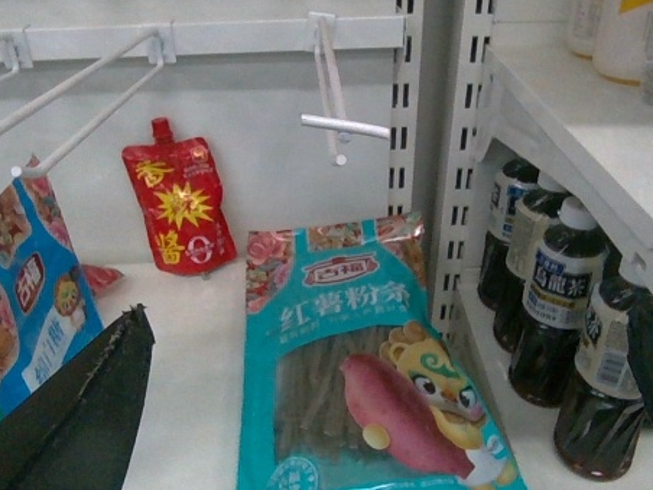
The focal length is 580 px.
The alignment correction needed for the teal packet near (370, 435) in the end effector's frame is 0.019 metres right and 0.282 metres down.
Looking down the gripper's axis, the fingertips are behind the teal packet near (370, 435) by 0.196 metres.
